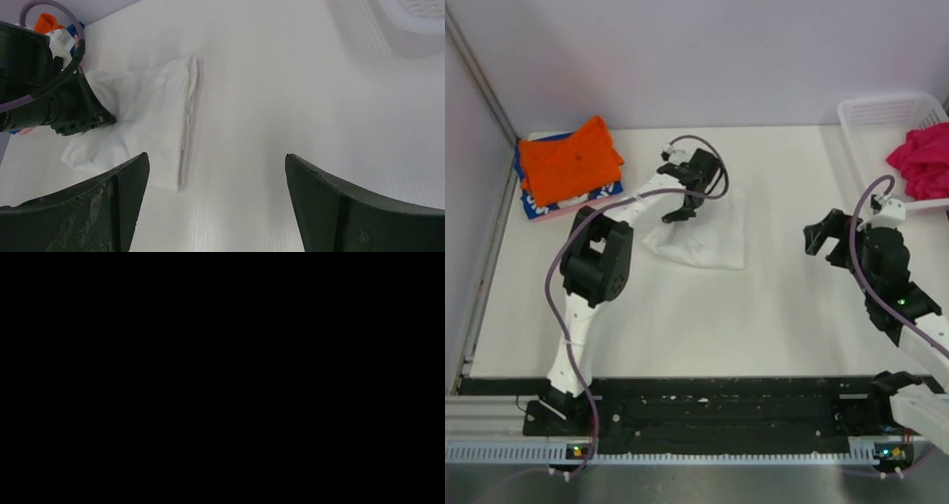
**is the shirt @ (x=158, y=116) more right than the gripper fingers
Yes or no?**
no

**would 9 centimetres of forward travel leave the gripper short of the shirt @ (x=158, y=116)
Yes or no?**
yes

